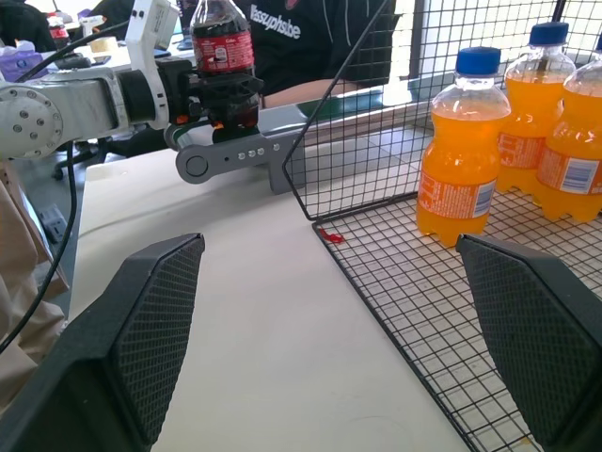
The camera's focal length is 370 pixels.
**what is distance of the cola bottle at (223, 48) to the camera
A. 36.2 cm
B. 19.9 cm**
A

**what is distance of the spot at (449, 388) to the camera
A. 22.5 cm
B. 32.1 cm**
A

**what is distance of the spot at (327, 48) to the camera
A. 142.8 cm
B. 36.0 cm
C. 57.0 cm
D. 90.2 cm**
D

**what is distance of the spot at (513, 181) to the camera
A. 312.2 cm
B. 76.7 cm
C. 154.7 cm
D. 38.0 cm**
D

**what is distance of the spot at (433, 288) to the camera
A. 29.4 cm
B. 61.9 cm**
A

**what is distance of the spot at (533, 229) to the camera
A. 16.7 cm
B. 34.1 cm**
B

